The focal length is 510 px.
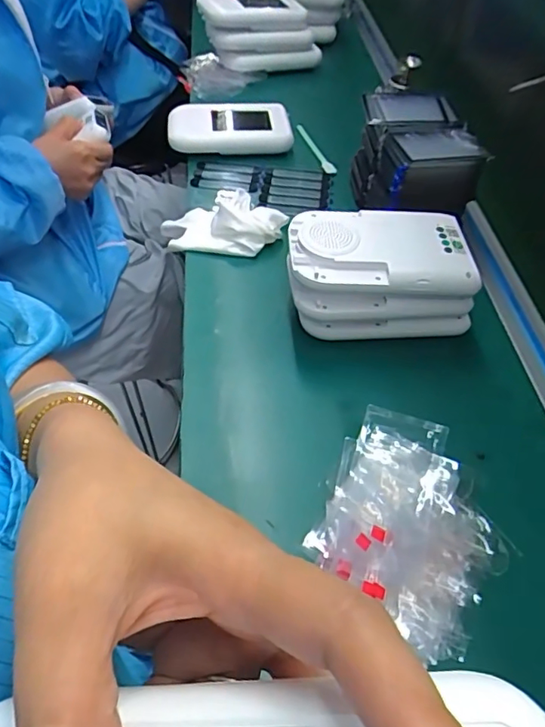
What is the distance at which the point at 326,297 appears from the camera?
1.355 ft

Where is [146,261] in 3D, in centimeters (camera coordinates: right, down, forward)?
(-19.7, -15.9, 79.7)

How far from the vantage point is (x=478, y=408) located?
1.394 ft

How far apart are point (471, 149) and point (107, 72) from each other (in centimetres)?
78.2

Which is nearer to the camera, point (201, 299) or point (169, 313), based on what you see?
point (201, 299)

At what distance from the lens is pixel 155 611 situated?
13.3 centimetres

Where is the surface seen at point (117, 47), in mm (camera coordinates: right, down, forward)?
(-289, -589, 954)

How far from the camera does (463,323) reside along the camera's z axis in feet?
1.502

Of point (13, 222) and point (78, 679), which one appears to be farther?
point (13, 222)

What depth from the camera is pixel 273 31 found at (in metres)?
0.768

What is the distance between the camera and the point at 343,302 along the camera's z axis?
417 mm

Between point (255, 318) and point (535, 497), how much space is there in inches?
10.87

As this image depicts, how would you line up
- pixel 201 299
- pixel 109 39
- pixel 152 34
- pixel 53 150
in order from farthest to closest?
pixel 152 34, pixel 109 39, pixel 53 150, pixel 201 299

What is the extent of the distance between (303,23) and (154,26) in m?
0.419

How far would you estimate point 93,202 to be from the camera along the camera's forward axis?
772 millimetres

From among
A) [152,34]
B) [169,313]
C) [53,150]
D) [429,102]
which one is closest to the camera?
[429,102]

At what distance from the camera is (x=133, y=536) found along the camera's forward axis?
5.36 inches

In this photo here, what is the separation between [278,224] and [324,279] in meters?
0.163

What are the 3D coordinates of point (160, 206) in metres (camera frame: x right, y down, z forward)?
(-0.177, -0.247, 0.808)

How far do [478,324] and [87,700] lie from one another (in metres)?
0.433

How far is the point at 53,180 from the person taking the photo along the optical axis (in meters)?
0.602

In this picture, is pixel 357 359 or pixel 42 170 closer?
pixel 357 359

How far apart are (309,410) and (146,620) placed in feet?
1.039
